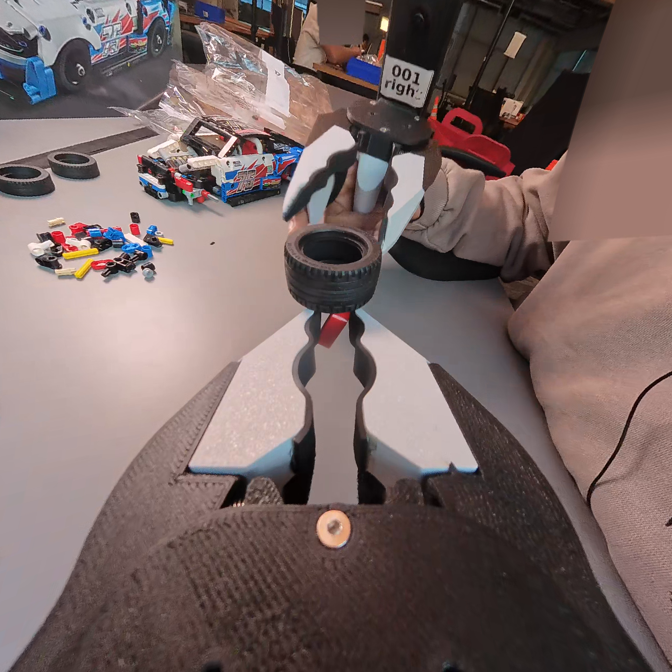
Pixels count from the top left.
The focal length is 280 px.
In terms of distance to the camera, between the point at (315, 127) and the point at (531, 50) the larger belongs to the point at (531, 50).
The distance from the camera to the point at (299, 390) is 8.4 cm.
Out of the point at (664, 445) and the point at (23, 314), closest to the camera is the point at (664, 445).
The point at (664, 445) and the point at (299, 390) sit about 21.9 cm from each other.
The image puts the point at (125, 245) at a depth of 25.5 cm.
